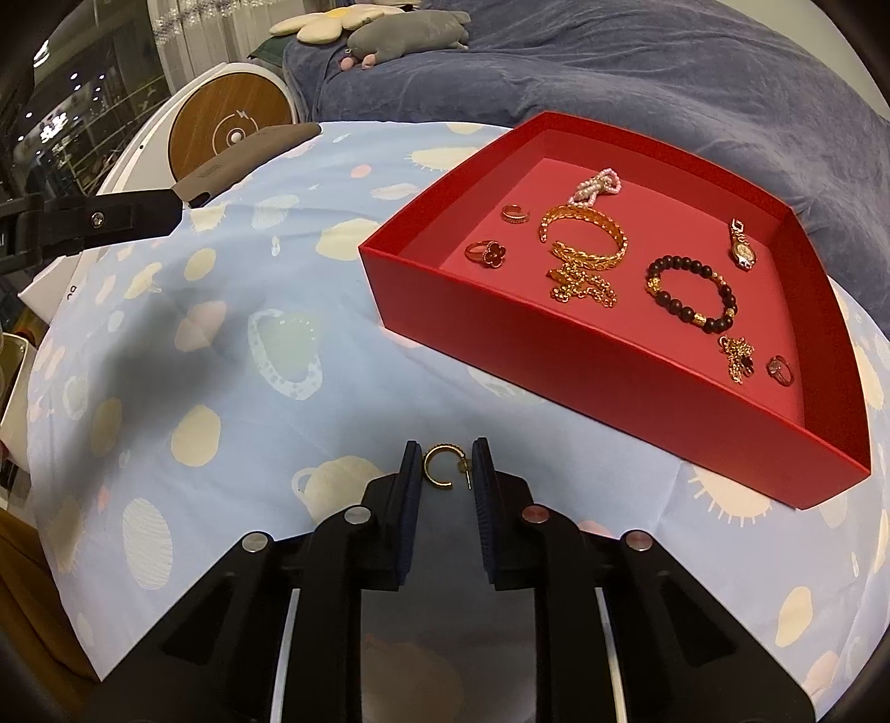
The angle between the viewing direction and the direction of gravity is 33 degrees.
